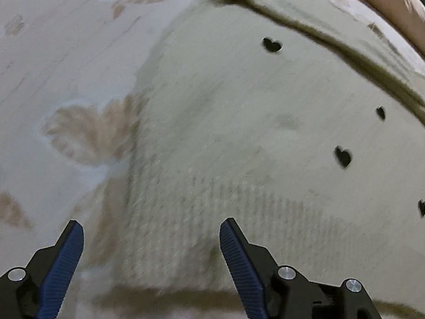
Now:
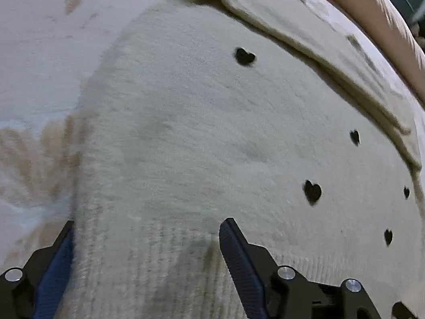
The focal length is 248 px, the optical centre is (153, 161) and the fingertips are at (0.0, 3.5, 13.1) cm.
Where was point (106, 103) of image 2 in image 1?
[156, 86]
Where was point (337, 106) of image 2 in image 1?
[362, 86]
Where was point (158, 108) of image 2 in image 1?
[200, 89]
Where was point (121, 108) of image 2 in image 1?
[168, 89]
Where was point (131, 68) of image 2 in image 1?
[174, 58]
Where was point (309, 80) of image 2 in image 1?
[333, 64]
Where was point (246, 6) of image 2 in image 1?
[269, 2]
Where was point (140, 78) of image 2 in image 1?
[182, 65]
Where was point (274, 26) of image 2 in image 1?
[296, 19]
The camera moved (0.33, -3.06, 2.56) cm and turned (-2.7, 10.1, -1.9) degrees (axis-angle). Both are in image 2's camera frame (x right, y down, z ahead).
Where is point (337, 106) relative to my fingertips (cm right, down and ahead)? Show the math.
Same point in image 1: (362, 86)
Lens distortion: too large to triangulate
Estimated depth ≈ 22.4 cm
Right of the camera ≈ 21.5 cm
Down from the camera ≈ -6.5 cm
Offset = (right, down, depth) - fingertips = (21.5, -6.5, 22.4) - (0.0, 3.5, 13.1) = (21.5, -10.0, 9.3) cm
Would the fingertips close on that exact spot? no
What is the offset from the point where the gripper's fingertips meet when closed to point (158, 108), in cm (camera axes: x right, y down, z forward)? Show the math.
Same point in image 1: (200, 89)
Lens distortion: too large to triangulate
Estimated depth ≈ 15.1 cm
Right of the camera = (x - centre x) · depth / focal length = (158 - 153) · 15.1 / 248 = 0.3 cm
Down from the camera = (y - centre y) · depth / focal length = (108 - 161) · 15.1 / 248 = -3.2 cm
Offset = (right, down, depth) - fingertips = (0.3, -3.2, 15.1) - (0.0, 3.5, 13.1) = (0.3, -6.7, 2.0) cm
Would the fingertips close on that exact spot? no
